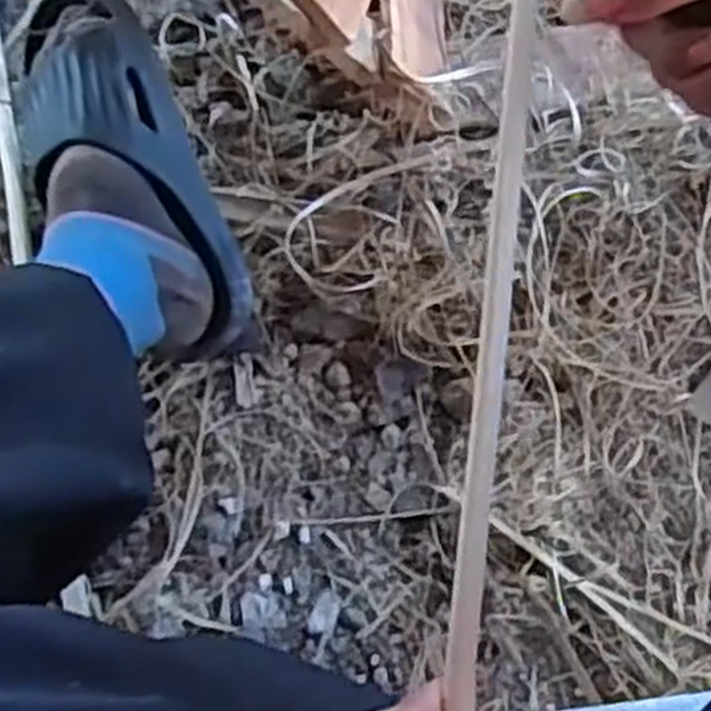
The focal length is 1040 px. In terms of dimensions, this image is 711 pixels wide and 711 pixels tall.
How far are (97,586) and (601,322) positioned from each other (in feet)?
1.20

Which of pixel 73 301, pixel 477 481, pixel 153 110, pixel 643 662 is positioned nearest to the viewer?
pixel 477 481

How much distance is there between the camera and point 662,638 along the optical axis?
25.70 inches

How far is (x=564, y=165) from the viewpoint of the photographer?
29.03 inches

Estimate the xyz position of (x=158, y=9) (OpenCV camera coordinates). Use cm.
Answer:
(-16.0, -28.4, 86.0)

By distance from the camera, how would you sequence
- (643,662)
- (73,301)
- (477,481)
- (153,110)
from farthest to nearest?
1. (153,110)
2. (643,662)
3. (73,301)
4. (477,481)

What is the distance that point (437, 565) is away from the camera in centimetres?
67.6

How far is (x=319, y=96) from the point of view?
0.80 meters

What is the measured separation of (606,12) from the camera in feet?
1.12

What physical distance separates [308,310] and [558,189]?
0.20 m

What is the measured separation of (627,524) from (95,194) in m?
0.40

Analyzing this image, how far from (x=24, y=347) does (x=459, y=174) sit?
1.131 ft

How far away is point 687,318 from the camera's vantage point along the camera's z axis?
73.8 centimetres

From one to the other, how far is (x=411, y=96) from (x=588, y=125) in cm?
13.5

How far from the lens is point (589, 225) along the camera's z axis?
73.5 centimetres

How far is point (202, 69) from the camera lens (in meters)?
0.84

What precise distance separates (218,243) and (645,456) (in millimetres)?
323

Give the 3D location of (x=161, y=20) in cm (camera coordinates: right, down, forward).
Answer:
(-15.6, -27.2, 85.0)

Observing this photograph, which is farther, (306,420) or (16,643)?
(306,420)

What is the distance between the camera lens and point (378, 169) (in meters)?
0.75

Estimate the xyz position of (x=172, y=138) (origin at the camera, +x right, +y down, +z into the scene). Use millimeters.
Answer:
(-122, -147, 713)

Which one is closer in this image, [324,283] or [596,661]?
[596,661]

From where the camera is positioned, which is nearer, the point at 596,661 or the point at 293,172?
the point at 596,661
